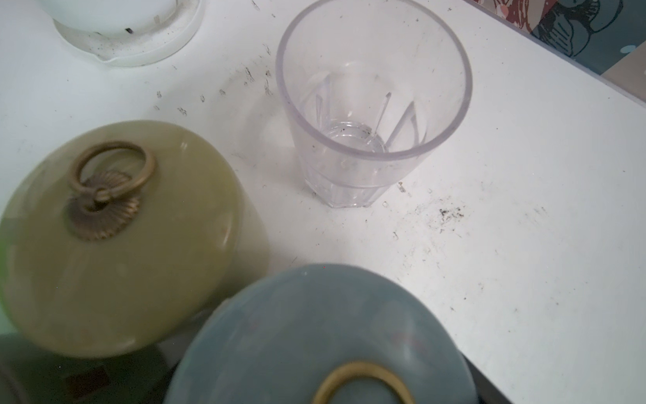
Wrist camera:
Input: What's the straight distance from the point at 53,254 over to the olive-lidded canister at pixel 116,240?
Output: 1.9 cm
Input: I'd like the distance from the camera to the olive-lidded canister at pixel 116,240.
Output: 8.0 cm
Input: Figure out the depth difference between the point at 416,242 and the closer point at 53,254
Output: 10.2 cm
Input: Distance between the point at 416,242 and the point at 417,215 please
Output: 1.9 cm
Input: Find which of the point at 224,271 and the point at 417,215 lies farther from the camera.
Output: The point at 417,215
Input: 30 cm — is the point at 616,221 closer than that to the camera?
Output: Yes
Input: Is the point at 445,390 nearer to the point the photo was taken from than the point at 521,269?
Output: Yes
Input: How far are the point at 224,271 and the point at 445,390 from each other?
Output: 7.1 cm
